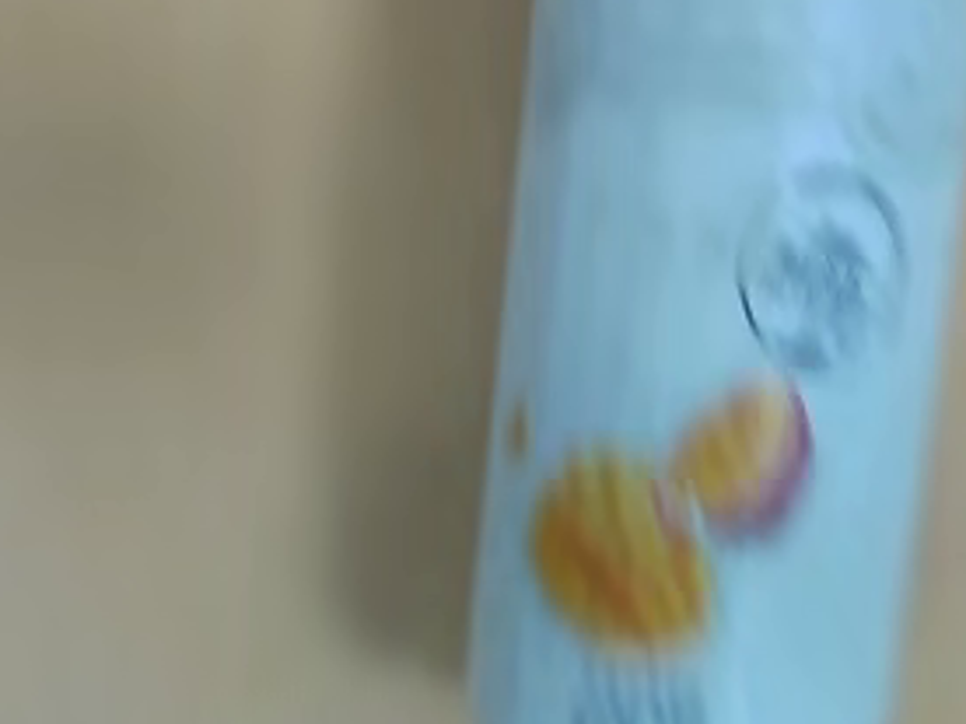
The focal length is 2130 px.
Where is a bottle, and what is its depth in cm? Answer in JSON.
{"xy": [761, 19], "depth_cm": 20.5}
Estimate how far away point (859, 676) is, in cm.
23.3
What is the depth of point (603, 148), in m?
0.213
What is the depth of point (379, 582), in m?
0.275
